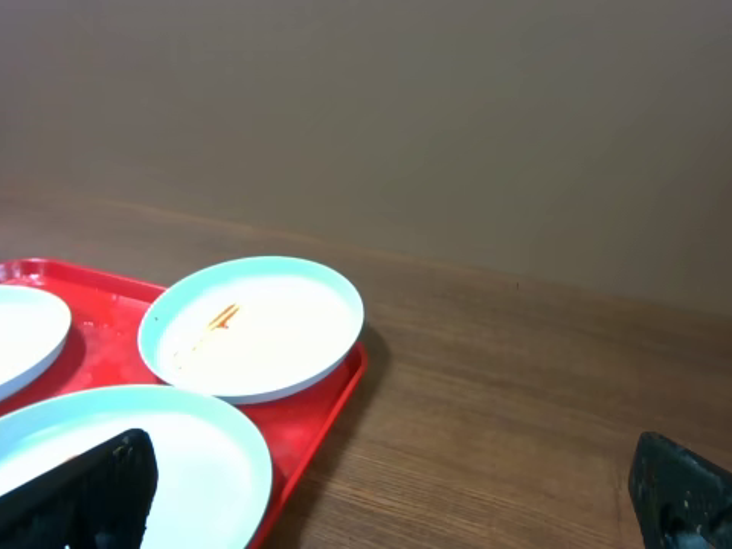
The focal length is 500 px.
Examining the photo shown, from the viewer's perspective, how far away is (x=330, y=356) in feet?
1.30

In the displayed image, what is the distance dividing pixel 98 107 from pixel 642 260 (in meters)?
0.75

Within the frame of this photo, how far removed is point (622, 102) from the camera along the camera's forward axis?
0.50 meters

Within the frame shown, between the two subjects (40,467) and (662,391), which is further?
(662,391)

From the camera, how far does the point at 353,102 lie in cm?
59.3

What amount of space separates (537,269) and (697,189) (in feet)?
0.62

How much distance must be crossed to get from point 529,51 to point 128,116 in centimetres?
54.1

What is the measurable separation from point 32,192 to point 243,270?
1.648ft

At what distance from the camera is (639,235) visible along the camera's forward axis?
1.784 feet

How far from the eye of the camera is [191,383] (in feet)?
1.26

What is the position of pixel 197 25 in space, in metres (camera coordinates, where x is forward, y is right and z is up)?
(0.619, -0.207, 0.308)

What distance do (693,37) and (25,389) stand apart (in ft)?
2.14

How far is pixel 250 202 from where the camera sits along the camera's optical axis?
0.70 meters

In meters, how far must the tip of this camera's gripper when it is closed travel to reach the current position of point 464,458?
0.27

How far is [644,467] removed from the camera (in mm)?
88

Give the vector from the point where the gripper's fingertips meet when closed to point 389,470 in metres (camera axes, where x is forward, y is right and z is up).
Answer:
(0.234, 0.011, -0.096)

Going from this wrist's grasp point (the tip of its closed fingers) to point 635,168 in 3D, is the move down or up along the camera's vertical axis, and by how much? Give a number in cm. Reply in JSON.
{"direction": "up", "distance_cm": 14.9}

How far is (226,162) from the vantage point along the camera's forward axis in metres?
0.69

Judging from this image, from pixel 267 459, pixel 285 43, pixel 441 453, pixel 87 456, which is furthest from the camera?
pixel 285 43

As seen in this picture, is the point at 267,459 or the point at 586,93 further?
the point at 586,93

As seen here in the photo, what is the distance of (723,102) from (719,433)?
1.051ft

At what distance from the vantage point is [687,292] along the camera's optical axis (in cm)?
55.2

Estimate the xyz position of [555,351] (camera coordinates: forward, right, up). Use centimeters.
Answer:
(46.6, 18.3, -7.4)

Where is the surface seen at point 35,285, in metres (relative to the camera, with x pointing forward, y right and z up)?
(0.517, -0.334, -0.012)

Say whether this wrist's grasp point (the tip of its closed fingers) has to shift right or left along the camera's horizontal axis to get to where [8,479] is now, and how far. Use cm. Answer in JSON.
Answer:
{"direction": "left", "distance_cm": 21.2}

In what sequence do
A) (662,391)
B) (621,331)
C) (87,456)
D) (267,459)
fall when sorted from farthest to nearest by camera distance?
(621,331) → (662,391) → (267,459) → (87,456)

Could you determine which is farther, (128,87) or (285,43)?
(128,87)
